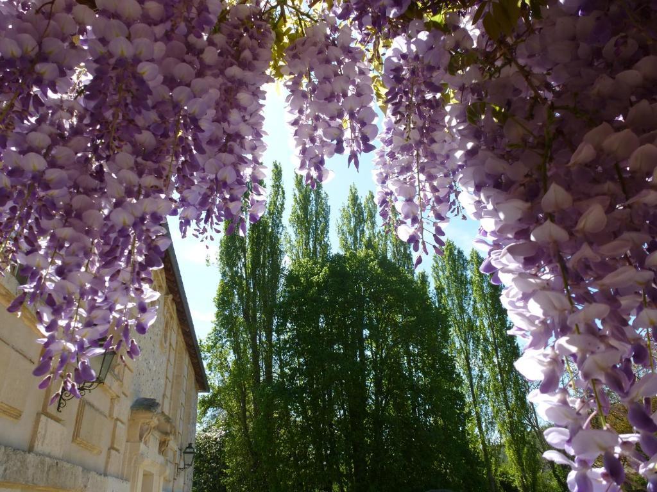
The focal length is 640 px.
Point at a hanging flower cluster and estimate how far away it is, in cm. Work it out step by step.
Location: (418, 134)
Endpoints: (416, 264), (421, 24)
Size in the image = sqrt((421 - 416)**2 + (264 - 24)**2) = 240 px
Actual size ~ 33.0 cm
Depth = focal length * actual size / size in the image = 640 * 33.0 / 240 = 88.0 cm
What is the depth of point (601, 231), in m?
0.647
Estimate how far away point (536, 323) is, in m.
0.649
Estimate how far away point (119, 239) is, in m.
0.749
